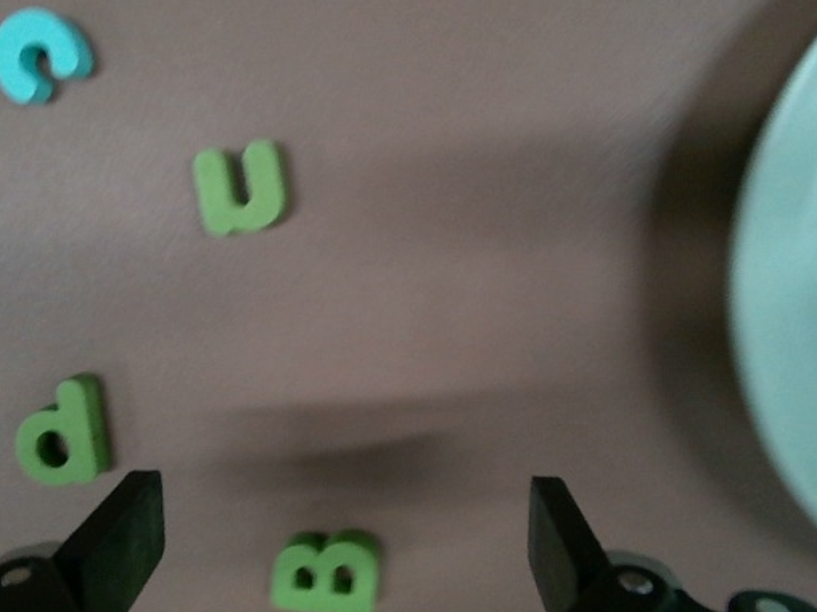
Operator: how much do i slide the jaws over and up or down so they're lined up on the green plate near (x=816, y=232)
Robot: Right by 5.0 in, then up by 2.8 in
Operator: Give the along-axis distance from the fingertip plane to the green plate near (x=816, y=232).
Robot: Roughly 0.3 in
